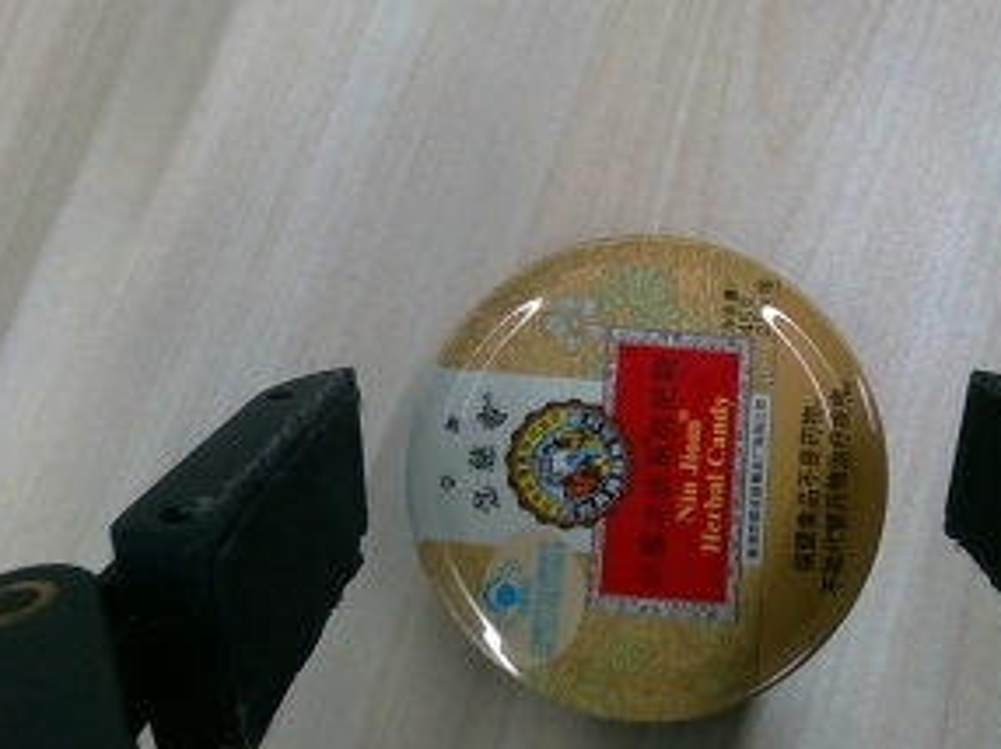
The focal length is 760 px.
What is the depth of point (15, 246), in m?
0.135
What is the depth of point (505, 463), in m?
0.109
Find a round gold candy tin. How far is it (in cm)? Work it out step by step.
Location: (649, 442)
Endpoints: (647, 239), (647, 719)
Span in pixels = 719 − 239 = 480 px
Physical span ≈ 6.9 cm
Distance from the camera = focal length × physical span ÷ span in pixels = 760 × 6.9 ÷ 480 = 10.9 cm
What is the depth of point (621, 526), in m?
0.109
